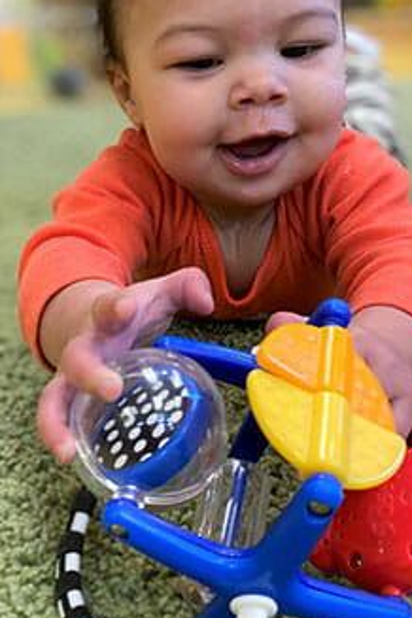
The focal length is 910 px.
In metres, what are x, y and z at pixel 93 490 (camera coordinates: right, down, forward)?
(-0.05, 0.08, 0.43)

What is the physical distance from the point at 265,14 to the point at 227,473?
0.26 metres

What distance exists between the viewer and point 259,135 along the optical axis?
541 millimetres

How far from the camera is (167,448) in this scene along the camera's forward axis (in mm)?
419

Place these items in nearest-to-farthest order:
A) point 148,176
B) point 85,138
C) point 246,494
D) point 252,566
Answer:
point 252,566 < point 246,494 < point 148,176 < point 85,138

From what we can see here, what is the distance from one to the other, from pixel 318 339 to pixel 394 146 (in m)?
0.52

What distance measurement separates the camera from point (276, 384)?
0.40 metres

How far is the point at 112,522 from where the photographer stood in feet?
1.31

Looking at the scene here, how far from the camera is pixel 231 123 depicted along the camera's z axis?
1.77 feet

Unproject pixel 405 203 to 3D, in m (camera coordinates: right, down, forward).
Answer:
(0.14, -0.07, 0.63)

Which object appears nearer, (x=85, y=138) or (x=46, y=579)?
(x=46, y=579)

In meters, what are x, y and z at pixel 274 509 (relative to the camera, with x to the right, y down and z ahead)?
(0.04, 0.11, 0.50)

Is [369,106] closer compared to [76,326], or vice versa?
[76,326]

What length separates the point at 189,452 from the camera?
426 mm

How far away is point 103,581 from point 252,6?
1.06ft

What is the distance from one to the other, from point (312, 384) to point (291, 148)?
0.22m

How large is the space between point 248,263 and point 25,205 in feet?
1.74

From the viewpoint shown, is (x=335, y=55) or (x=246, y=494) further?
(x=335, y=55)

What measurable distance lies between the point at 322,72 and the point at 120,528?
305 mm

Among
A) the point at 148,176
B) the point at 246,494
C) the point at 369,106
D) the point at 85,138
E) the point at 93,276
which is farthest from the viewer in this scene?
the point at 85,138

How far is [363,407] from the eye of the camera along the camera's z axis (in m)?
0.41

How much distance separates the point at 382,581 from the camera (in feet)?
1.37

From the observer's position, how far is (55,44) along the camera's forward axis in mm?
2214
